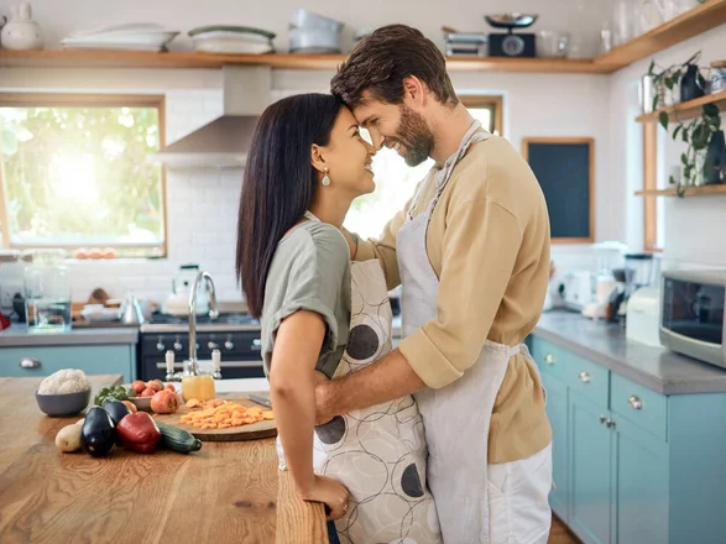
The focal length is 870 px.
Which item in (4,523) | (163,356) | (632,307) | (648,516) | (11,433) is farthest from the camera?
(163,356)

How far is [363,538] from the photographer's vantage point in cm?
181

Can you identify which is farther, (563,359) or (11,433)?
(563,359)

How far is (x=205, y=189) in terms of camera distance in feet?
17.1

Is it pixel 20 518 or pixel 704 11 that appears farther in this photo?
pixel 704 11

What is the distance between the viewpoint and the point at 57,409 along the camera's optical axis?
2510 mm

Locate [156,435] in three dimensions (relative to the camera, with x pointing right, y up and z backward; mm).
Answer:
(-517, -410, -2179)

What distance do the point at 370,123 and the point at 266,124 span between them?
293mm

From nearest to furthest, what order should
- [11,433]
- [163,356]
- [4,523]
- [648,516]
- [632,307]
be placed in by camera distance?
[4,523], [11,433], [648,516], [632,307], [163,356]

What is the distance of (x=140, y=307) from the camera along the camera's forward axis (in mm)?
5018

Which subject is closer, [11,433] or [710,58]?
[11,433]

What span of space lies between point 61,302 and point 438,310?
3380 mm

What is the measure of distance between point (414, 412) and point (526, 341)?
2.95 m

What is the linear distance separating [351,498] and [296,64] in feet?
11.8

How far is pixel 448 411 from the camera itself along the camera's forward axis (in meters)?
1.87

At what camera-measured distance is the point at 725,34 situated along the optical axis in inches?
153

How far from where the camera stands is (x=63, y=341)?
447 cm

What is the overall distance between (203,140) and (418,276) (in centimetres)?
304

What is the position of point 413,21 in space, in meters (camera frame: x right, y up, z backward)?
(0.30, 1.50, -5.20)

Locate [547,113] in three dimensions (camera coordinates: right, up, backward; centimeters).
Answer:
(113, 97, -533)

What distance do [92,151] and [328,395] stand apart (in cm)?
397

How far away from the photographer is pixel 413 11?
5.21 metres

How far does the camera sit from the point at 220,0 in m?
5.10
